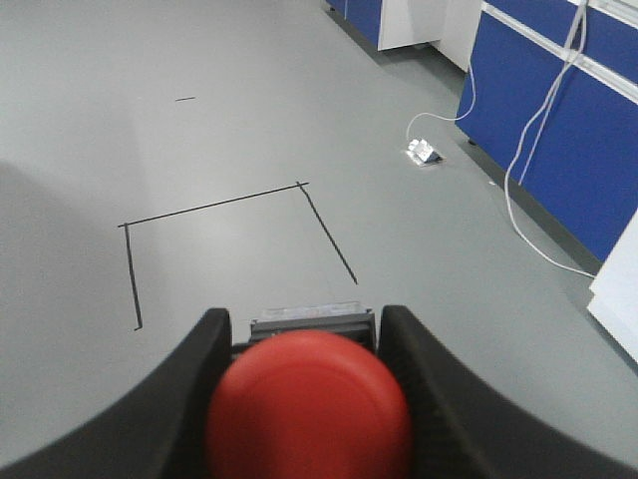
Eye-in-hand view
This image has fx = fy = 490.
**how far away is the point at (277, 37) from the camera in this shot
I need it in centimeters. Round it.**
263 cm

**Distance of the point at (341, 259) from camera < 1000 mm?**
No

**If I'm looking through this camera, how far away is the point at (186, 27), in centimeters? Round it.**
271 cm

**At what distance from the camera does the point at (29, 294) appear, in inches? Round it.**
55 in

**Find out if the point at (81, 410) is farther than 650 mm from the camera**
Yes

